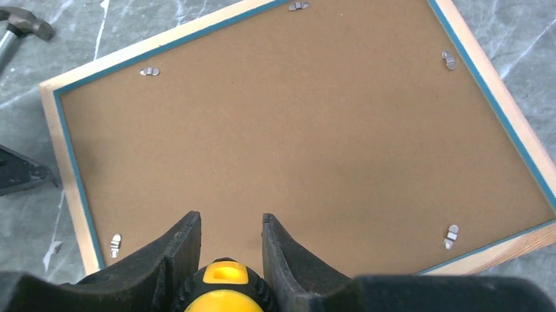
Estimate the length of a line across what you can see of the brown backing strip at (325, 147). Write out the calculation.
True size ≈ 40.5 cm
Endpoints: (98, 236), (478, 88)
Apparent size = √((478 - 98)² + (236 - 88)²) = 408 px
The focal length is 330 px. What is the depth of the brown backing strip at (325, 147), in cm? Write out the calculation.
Distance from the camera = focal length · true size / apparent size = 330 · 40.5 / 408 = 32.8 cm
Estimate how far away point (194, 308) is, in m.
0.084
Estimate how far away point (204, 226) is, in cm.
31.5
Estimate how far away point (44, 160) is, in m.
0.356
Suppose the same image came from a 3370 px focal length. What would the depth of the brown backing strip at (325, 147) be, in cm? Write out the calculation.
Distance from the camera = focal length · true size / apparent size = 3370 · 40.5 / 408 = 334.5 cm
